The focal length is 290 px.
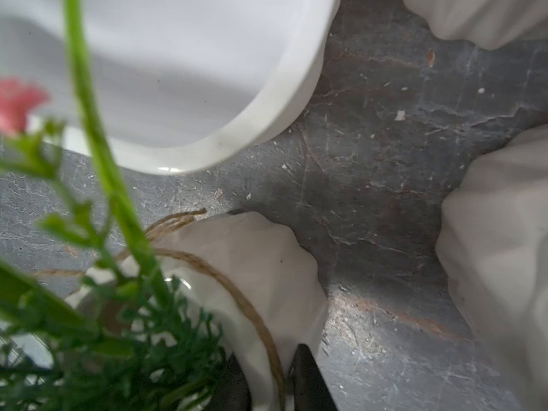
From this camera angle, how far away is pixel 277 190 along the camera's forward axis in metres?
0.15

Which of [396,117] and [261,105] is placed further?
[396,117]

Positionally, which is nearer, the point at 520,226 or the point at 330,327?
the point at 520,226

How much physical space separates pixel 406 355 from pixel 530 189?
100 mm

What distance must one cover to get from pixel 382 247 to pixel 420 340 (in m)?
0.04

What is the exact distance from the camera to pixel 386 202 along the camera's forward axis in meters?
0.14

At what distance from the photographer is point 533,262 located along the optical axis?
6.2 centimetres

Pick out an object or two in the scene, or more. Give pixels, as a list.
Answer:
- twine (225, 276)

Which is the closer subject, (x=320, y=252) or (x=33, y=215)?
(x=320, y=252)

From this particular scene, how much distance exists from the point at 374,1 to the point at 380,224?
9.5 cm

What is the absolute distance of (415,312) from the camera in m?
0.14

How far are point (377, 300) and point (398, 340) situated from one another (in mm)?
21

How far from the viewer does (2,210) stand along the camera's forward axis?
0.23 meters

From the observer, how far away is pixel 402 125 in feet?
0.43

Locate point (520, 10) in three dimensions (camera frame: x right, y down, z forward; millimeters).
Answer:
(78, -58, 91)

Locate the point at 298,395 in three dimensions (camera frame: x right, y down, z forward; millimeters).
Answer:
(6, 45, 73)

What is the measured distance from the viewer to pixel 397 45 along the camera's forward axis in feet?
0.43

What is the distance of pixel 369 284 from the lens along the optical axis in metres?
0.14
